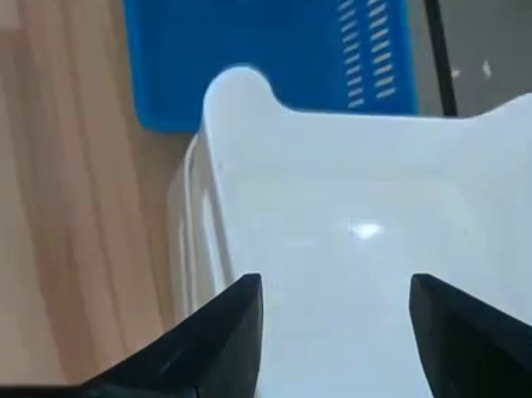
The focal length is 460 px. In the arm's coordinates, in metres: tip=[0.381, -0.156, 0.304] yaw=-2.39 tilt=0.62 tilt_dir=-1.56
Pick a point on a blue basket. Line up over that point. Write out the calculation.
Blue basket: at (295, 17)
Spot straight below the gripper: (155, 261)
Offset right in the picture: about 0.126 m
Offset up in the picture: about 0.243 m
Picture right, in the arm's axes = (cos(yaw), sin(yaw)) = (cos(-2.39), sin(-2.39)) = (-0.731, -0.683)
Picture up, in the arm's axes = (-sin(yaw), cos(yaw)) = (0.683, -0.731)
Move = offset right * picture right + offset up * picture up = 0.126 * (-0.731, -0.683) + 0.243 * (0.683, -0.731) = (0.074, -0.264) m
New position = tip + move = (0.381, -0.156) + (0.074, -0.264) = (0.455, -0.420) m
Length of the move = sqrt(0.074^2 + (-0.264)^2) = 0.274 m
Lined up before moving (within 0.02 m)? 0.274 >= 0.02, so no
